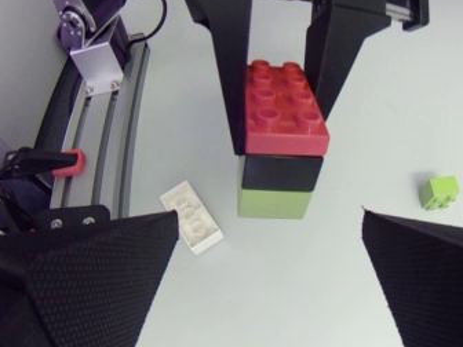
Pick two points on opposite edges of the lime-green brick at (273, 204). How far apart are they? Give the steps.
Actual size: about 3.1 cm
Edge pixels: (239, 202), (308, 206)
Apparent size = sqrt((308 - 239)^2 + (206 - 202)^2) = 69 px
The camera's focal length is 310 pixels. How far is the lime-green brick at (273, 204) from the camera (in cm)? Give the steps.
Distance from the camera = focal length * actual size / apparent size = 310 * 3.1 / 69 = 13.9 cm
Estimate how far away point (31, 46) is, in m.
1.304
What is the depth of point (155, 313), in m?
0.238
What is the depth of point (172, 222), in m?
0.108
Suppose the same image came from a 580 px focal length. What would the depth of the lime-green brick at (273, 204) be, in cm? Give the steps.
Distance from the camera = focal length * actual size / apparent size = 580 * 3.1 / 69 = 26.1 cm
